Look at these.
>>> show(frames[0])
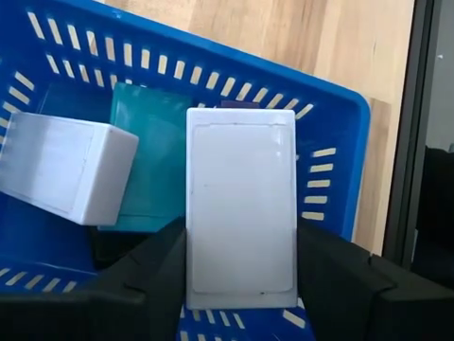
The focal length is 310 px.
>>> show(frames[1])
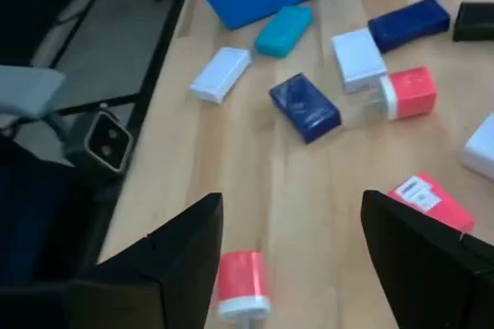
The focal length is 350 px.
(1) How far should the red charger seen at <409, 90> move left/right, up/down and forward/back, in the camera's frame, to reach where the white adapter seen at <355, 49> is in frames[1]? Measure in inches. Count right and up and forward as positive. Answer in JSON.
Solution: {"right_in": -0.9, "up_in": 1.8, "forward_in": 2.2}
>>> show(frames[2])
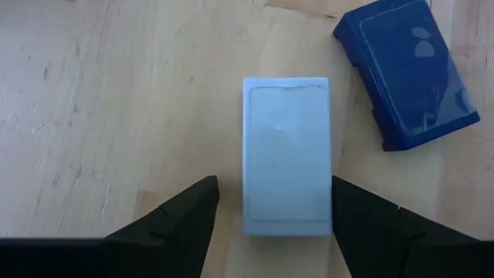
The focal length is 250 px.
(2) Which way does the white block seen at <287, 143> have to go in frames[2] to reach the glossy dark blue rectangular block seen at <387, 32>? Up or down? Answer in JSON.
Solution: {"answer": "up"}
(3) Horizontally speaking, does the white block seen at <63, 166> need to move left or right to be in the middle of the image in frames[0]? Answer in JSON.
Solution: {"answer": "right"}
